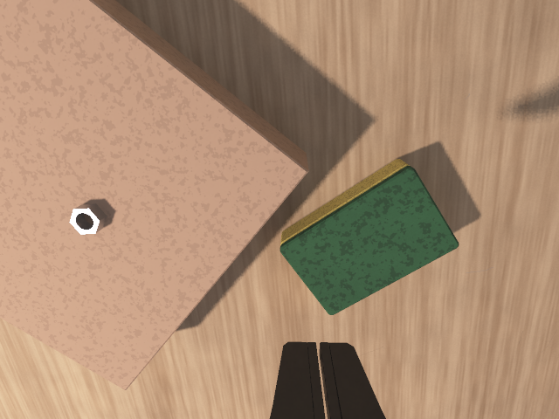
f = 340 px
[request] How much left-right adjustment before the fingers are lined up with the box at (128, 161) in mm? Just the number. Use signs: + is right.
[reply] -80
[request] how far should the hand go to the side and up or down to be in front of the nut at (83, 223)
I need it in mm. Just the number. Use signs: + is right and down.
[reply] (-106, -1)
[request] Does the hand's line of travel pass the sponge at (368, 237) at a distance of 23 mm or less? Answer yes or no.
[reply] No
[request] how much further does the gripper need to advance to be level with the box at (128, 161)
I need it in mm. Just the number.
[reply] 83
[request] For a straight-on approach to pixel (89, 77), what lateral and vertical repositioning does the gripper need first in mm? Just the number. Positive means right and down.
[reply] (-92, -66)
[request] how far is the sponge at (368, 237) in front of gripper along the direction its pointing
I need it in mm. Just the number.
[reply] 100
